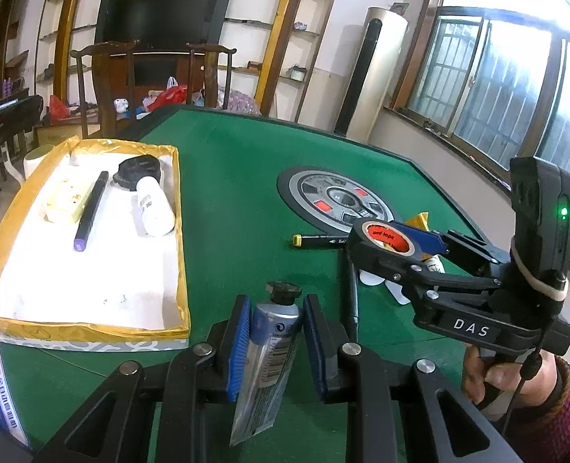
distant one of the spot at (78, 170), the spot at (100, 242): spot at (78, 170)
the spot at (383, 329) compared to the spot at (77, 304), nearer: spot at (77, 304)
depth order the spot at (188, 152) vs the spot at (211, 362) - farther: spot at (188, 152)
